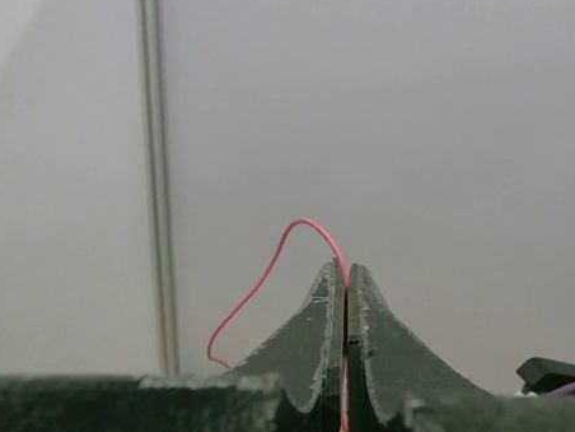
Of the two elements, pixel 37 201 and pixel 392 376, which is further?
pixel 37 201

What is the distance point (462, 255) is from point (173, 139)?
0.53 meters

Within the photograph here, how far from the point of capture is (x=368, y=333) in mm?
94

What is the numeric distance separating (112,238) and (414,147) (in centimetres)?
51.3

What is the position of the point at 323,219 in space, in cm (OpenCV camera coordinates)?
(6.4, 0.6, 93.7)

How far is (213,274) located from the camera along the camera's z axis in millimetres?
1060

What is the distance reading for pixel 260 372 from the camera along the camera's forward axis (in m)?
0.08

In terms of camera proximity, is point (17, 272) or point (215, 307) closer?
point (17, 272)

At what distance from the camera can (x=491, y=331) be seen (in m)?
0.90

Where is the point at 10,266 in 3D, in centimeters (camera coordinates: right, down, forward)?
(-35.5, 6.6, 75.5)

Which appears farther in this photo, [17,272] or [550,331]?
[550,331]

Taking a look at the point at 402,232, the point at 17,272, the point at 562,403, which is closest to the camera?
the point at 562,403

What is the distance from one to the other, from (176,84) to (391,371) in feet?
3.04

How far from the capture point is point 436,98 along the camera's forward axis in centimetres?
80.1

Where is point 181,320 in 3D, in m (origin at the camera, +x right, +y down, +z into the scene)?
(-0.206, 0.207, 1.124)

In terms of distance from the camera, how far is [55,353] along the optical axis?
857mm

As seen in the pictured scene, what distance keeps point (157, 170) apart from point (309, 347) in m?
0.95

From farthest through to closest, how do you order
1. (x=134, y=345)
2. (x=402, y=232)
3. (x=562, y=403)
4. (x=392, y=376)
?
(x=134, y=345) → (x=402, y=232) → (x=392, y=376) → (x=562, y=403)

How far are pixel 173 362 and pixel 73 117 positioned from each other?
562 millimetres

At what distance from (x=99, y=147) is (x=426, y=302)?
58.0cm

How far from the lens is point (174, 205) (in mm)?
1035

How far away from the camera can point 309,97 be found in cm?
87.3

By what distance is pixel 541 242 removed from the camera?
0.81 metres
